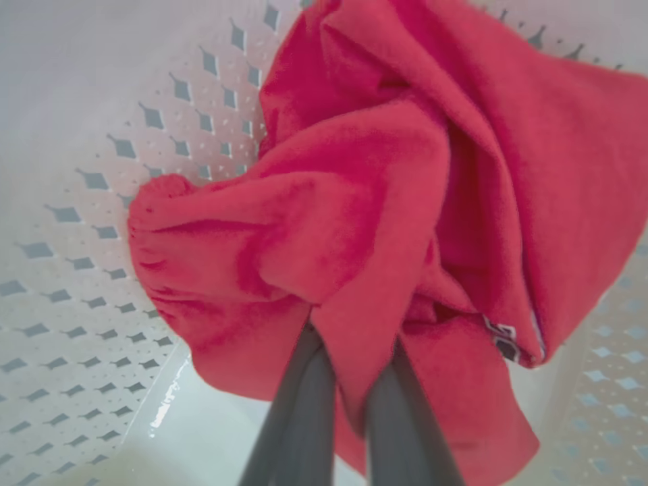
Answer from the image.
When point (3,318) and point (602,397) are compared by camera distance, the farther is point (602,397).
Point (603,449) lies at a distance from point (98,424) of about 225 millimetres.
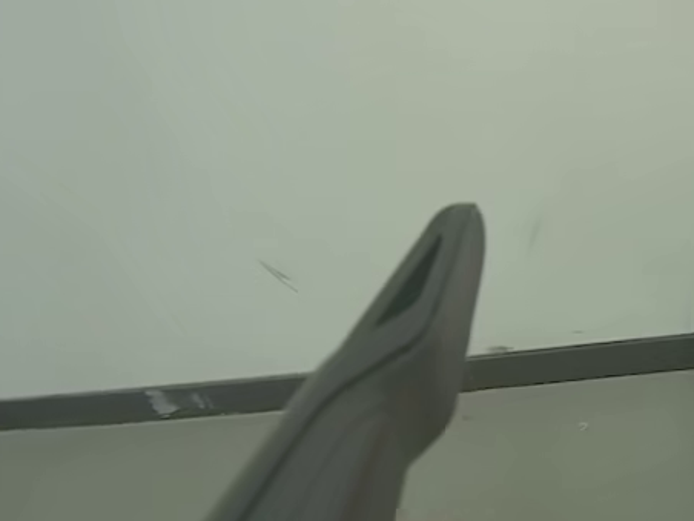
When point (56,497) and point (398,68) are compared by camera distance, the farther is point (56,497).
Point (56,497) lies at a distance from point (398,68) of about 597 millimetres.
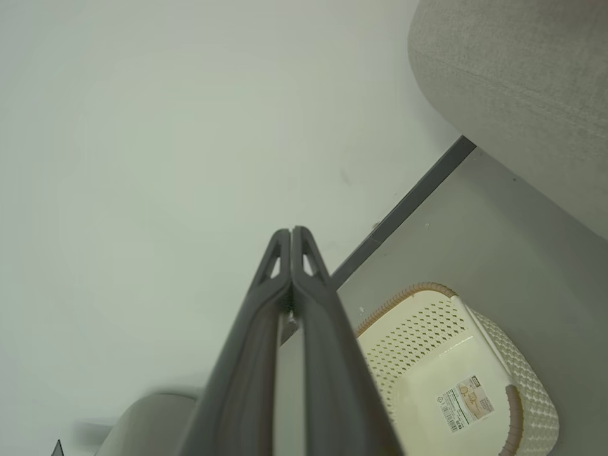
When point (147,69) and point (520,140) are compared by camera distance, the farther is point (147,69).
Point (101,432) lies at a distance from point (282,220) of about 1168 millimetres.
